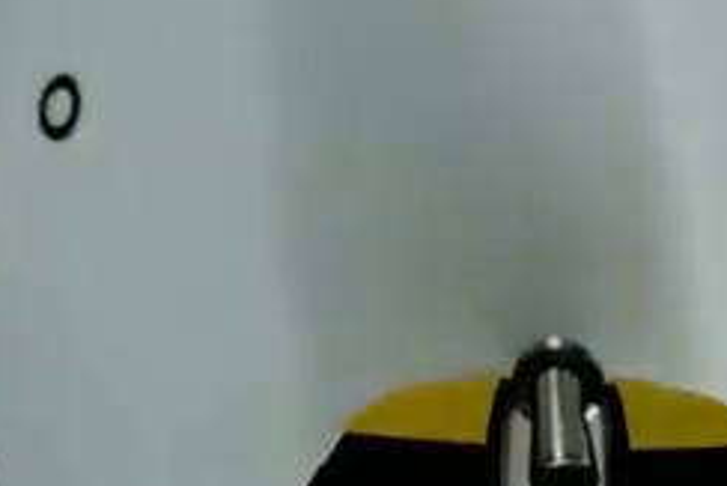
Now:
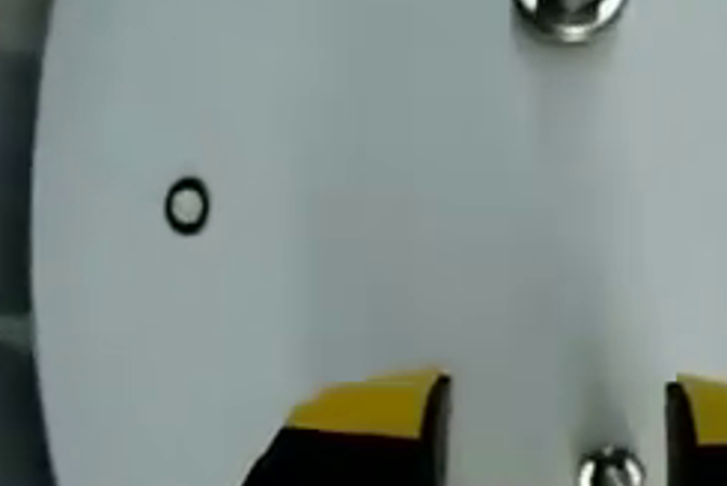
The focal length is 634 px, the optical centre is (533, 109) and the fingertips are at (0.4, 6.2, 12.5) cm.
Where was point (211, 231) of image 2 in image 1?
[84, 130]
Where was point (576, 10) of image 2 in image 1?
out of view
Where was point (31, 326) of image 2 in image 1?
out of view
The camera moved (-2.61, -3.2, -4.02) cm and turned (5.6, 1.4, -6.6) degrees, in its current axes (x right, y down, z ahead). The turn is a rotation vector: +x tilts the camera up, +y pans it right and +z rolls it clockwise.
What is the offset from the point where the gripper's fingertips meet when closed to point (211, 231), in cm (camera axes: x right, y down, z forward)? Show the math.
In image 1: (84, 130)
Lens distortion: too large to triangulate
Estimated depth ≈ 18.1 cm
Right of the camera ≈ -10.2 cm
Down from the camera ≈ 3.9 cm
Offset = (right, down, depth) − fingertips = (-10.2, 3.9, 18.1) − (0.4, 6.2, 12.5) = (-10.6, -2.3, 5.6) cm
Is that point where the fingertips would close? no
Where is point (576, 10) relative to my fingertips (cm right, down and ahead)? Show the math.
In image 1: out of view, so can't triangulate
Estimated depth ≈ 18.3 cm
Right of the camera = (x − centre x) × depth ÷ focal length = (576 − 533) × 18.3 ÷ 634 = 1.2 cm
Down from the camera = (y − centre y) × depth ÷ focal length = (10 − 109) × 18.3 ÷ 634 = -2.9 cm
Offset = (right, down, depth) − fingertips = (1.2, -2.9, 18.3) − (0.4, 6.2, 12.5) = (0.8, -9.1, 5.8) cm
Is that point where the fingertips would close? no
